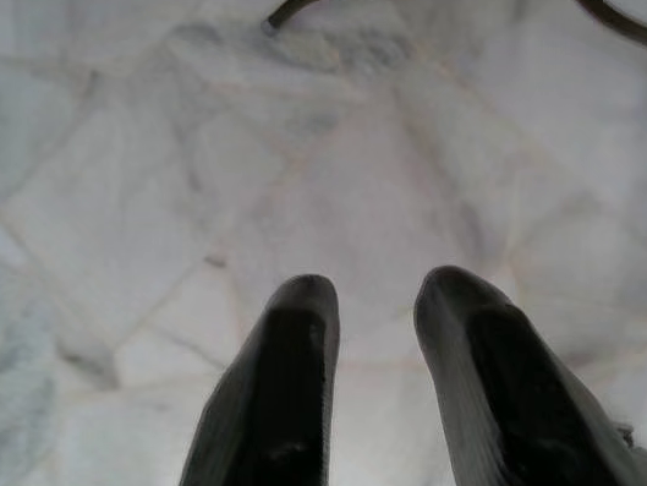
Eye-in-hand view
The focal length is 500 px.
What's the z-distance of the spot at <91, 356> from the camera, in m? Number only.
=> 0.745
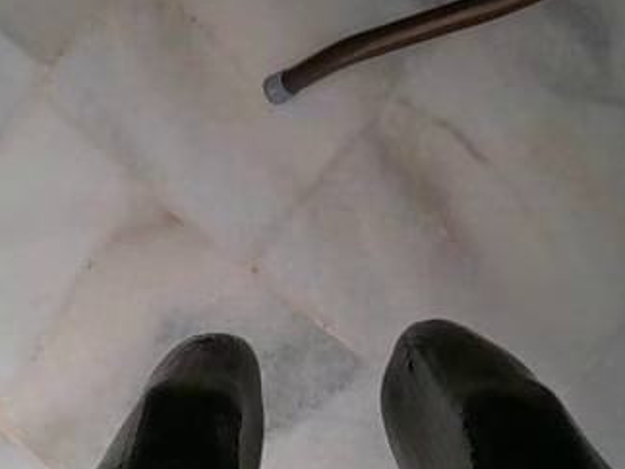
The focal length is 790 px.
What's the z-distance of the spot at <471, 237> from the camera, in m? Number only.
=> 0.693
